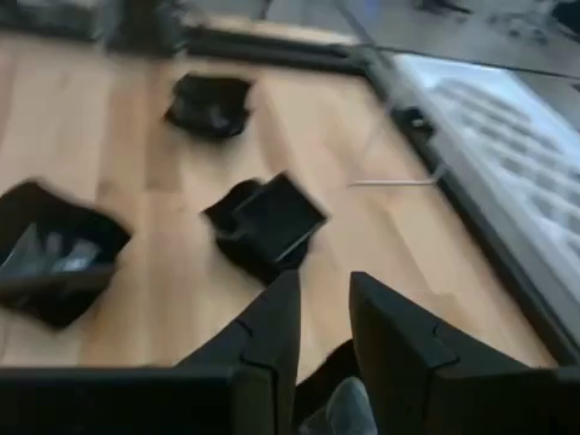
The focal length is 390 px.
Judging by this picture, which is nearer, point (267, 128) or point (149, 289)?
point (149, 289)

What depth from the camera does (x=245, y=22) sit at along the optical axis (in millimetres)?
692

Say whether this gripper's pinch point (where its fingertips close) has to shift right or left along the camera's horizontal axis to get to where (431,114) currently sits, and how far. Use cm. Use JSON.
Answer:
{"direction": "right", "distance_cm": 10.9}

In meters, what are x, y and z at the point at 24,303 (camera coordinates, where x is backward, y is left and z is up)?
(-0.243, 0.166, -0.054)

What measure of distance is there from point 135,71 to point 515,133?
0.45m

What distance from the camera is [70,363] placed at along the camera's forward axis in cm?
26.1

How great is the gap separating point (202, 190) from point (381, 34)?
11.130 feet

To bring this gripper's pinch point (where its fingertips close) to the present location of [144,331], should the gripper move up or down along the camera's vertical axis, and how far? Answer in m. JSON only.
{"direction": "down", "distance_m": 0.065}

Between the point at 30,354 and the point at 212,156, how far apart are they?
259 mm

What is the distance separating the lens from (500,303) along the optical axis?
0.40m

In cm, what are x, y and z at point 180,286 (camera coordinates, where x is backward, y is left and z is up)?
(-32.1, 9.0, -5.7)

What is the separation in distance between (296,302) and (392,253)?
1.115 ft

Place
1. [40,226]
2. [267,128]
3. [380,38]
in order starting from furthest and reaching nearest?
[380,38] → [267,128] → [40,226]

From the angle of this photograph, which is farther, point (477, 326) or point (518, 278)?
point (518, 278)

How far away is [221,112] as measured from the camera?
44.6 cm

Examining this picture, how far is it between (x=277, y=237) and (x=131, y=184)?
0.516 feet

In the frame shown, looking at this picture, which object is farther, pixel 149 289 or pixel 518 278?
pixel 518 278

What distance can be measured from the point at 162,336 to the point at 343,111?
1.396 feet

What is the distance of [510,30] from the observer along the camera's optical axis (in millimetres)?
4385

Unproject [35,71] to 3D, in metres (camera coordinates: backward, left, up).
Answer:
(-0.463, 0.303, 0.173)

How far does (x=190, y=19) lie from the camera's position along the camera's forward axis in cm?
63.1

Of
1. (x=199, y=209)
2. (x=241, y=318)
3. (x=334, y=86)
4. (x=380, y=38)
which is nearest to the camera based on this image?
(x=241, y=318)

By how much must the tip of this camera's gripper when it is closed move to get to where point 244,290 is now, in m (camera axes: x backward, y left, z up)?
(-0.227, 0.048, -0.043)

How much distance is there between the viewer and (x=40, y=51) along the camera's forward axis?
494 millimetres

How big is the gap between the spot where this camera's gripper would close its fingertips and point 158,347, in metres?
0.22

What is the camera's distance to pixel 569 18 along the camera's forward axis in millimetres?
4564

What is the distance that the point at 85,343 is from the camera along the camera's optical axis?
0.27 metres
